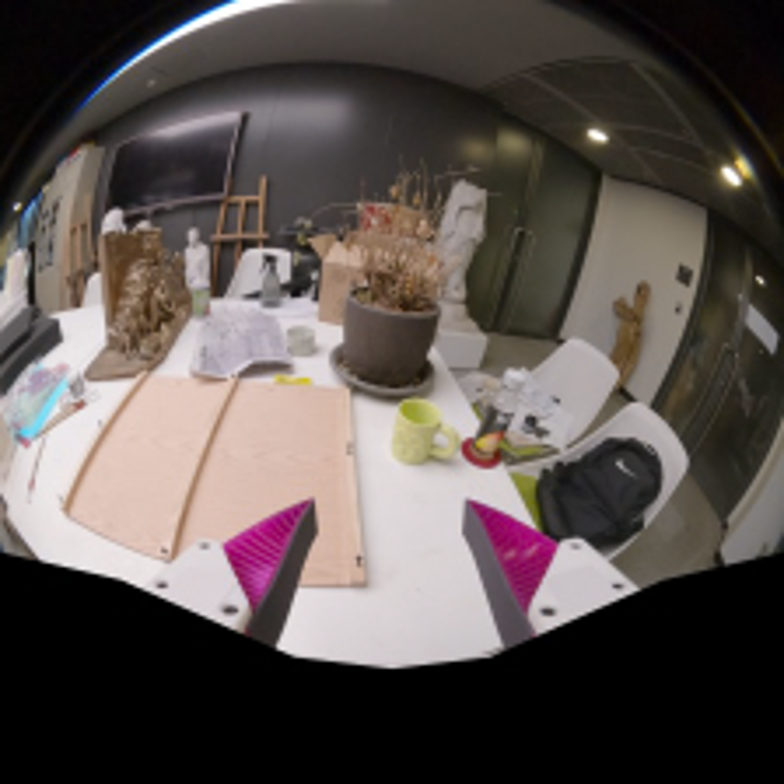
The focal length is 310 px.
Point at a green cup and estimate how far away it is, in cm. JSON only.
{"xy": [418, 446], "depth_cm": 52.7}
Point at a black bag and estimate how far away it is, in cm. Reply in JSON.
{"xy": [603, 495], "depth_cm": 70.3}
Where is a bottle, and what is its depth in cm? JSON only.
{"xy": [271, 288], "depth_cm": 104.4}
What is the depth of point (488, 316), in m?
3.38
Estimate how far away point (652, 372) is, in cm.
241.9
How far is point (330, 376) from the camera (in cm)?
75.3
